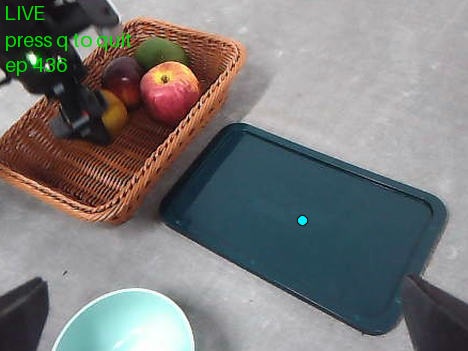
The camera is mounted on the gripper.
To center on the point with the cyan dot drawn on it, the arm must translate right.
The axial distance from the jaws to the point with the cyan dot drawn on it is 0.342 meters.
